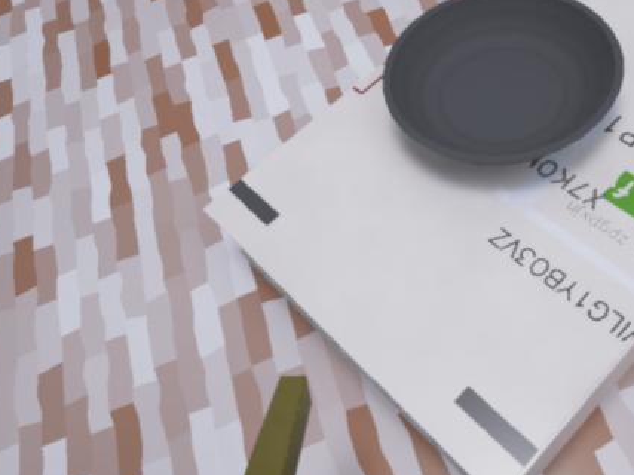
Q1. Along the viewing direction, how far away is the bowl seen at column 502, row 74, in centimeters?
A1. In camera coordinates, the bowl seen at column 502, row 74 has a depth of 22.4 centimeters.

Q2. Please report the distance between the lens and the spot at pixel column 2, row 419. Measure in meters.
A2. Seen from the camera, the spot at pixel column 2, row 419 lies at a depth of 0.259 meters.

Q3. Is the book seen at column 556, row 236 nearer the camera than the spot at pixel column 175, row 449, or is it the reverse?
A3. Checking the book seen at column 556, row 236 against the spot at pixel column 175, row 449, the one with less depth is the book seen at column 556, row 236.

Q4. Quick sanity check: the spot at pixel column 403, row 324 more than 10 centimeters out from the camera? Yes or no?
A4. yes

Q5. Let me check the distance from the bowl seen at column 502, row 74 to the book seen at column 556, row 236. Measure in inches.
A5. The estimated distance from the book seen at column 556, row 236 to the bowl seen at column 502, row 74 is 2.8 inches.

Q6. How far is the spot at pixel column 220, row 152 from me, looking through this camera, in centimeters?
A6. The z-distance from the camera to the spot at pixel column 220, row 152 is 29.8 centimeters.

